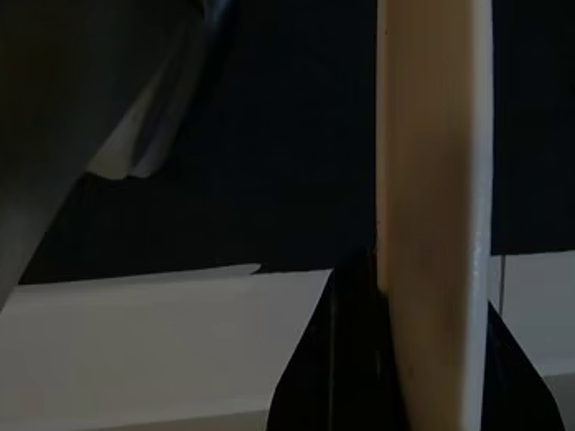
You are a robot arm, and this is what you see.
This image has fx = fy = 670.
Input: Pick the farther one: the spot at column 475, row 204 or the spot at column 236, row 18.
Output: The spot at column 236, row 18
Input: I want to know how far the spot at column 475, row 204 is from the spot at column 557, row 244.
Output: Approximately 0.63 metres
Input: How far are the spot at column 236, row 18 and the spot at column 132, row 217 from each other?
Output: Approximately 0.20 metres
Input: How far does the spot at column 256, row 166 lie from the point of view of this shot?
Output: Approximately 0.60 metres
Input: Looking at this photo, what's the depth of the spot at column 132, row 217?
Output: Approximately 0.61 metres
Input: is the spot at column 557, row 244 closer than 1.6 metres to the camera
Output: Yes
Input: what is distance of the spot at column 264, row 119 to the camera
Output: Approximately 0.59 metres
